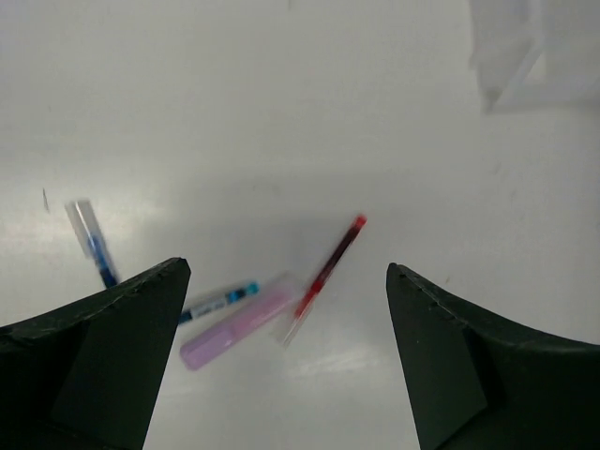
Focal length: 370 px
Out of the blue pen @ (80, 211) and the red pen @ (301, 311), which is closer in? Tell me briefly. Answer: The blue pen is closer to the camera.
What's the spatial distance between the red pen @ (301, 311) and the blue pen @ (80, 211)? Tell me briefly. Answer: Just about 20.5 cm.
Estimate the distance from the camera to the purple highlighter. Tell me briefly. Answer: Looks like 34.1 cm.
